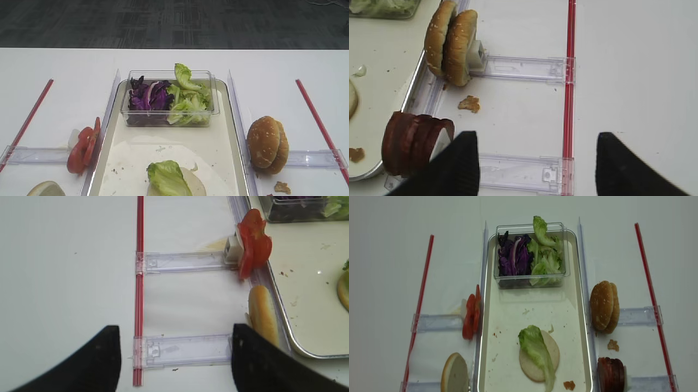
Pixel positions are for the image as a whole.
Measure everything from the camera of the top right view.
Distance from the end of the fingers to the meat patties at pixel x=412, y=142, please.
0.206 m.
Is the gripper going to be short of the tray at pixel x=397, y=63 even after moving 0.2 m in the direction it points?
Yep.
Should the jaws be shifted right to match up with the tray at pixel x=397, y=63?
Nope.
